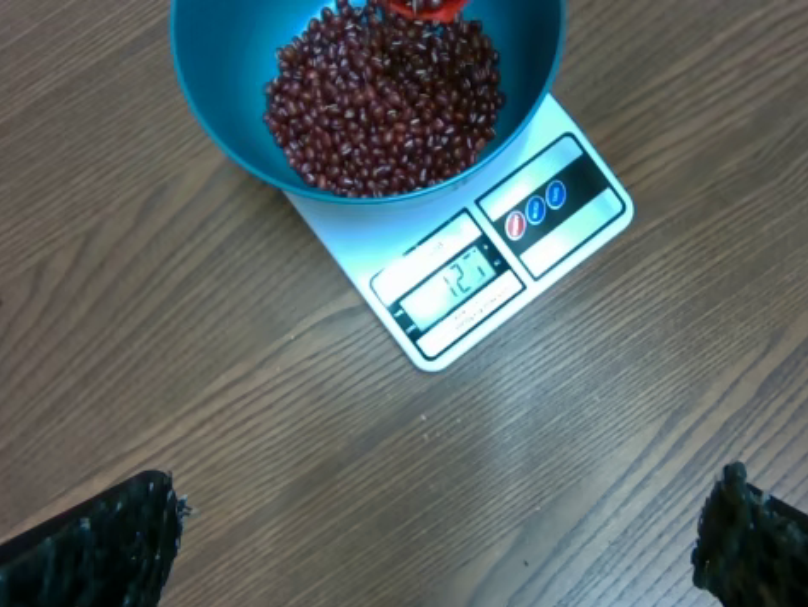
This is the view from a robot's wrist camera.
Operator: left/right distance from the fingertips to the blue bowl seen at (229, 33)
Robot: Left 10.5 centimeters.
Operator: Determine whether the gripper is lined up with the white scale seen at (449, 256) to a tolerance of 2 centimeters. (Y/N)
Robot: N.
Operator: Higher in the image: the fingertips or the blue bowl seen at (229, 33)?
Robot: The blue bowl seen at (229, 33).
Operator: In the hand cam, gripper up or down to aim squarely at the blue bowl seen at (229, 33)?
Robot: Up.
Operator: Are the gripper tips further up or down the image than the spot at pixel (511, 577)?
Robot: Up.
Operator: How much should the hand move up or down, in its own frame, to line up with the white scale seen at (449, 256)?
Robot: Down 3.6 centimeters.
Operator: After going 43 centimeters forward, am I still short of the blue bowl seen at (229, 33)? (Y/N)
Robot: N.
